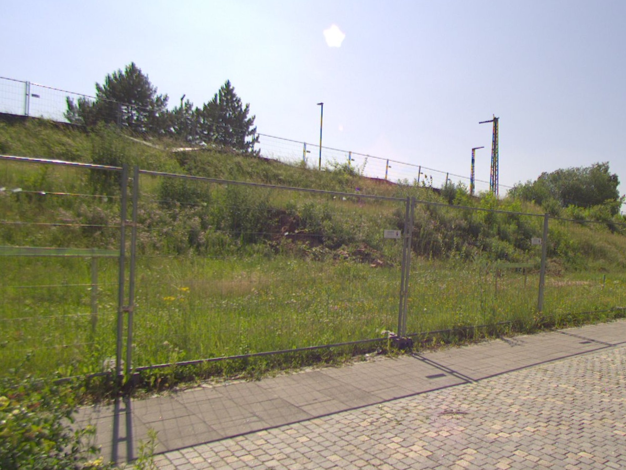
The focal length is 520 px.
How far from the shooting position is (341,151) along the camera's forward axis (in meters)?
33.2

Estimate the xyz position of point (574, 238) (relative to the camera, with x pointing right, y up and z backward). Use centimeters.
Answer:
(1610, -17, -3047)

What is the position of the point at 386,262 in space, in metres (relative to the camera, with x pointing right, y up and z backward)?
(2.43, -0.85, -16.78)

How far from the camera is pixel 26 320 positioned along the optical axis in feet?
20.5

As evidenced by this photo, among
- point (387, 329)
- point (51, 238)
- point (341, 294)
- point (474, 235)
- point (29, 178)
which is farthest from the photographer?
point (474, 235)

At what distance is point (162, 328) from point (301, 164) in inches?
963

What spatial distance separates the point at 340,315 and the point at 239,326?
5.80 ft

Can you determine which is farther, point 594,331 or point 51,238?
point 51,238

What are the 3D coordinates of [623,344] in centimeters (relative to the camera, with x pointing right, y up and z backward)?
(468, -158, -734)

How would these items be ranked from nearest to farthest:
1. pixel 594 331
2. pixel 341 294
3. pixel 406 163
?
pixel 594 331 < pixel 341 294 < pixel 406 163

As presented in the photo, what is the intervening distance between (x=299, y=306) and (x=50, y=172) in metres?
9.86

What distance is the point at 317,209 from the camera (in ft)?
65.1

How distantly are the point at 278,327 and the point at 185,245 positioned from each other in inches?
325

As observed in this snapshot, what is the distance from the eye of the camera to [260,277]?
10910mm

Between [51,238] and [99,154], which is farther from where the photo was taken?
[99,154]

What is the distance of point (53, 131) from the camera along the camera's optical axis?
21565 millimetres

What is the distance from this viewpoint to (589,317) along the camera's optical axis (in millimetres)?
9636

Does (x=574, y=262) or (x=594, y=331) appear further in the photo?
(x=574, y=262)

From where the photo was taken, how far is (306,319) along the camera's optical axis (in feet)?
23.1

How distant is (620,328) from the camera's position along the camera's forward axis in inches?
345

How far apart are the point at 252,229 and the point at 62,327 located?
11077 mm

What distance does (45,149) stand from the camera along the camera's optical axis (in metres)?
20.7

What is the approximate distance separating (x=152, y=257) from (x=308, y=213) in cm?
790
